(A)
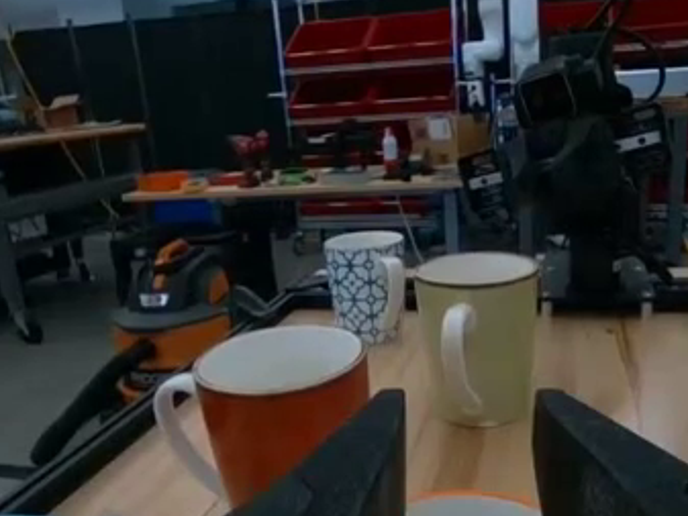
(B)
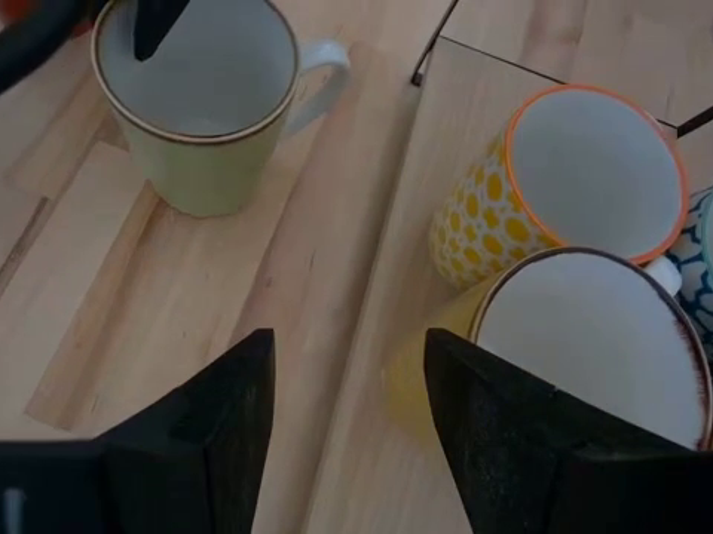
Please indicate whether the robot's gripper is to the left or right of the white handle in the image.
Left

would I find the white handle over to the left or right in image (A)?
Right

